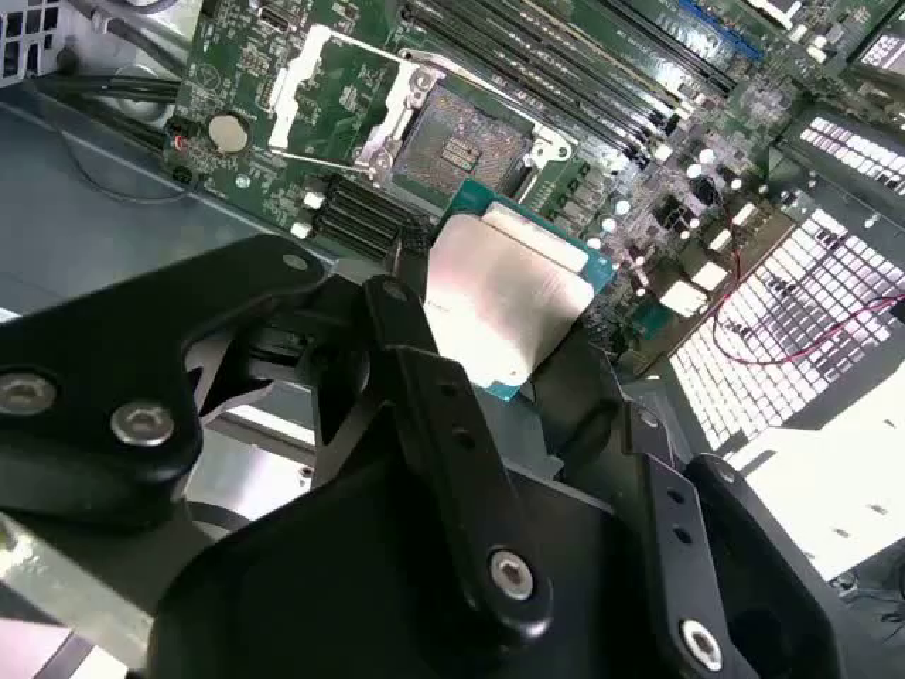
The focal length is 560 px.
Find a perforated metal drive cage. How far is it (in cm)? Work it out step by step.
Position in the image: (825, 275)
Edge pixels: (702, 426), (872, 251)
Span in the image = √((872 - 702)² + (426 - 251)²) = 244 px
Physical span ≈ 11.0 cm
Depth = focal length × physical span / span in the image = 560 × 11.0 / 244 = 25.2 cm
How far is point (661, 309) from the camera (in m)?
0.347
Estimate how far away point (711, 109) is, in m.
0.287
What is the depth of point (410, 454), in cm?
7.5
